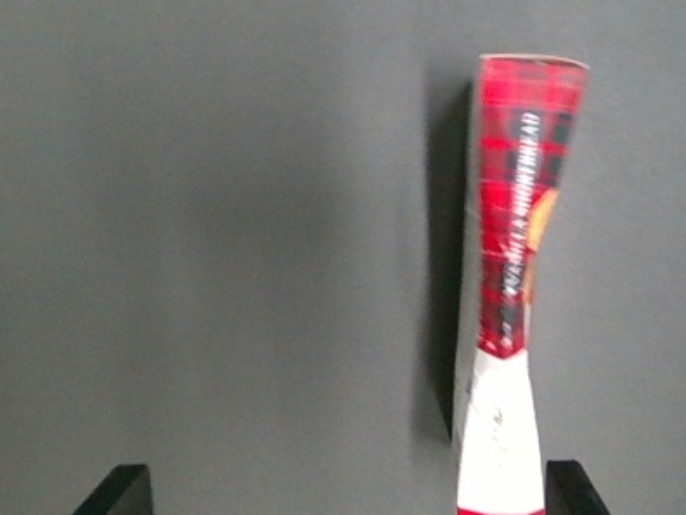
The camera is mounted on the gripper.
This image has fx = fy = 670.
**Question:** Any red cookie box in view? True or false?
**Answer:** True

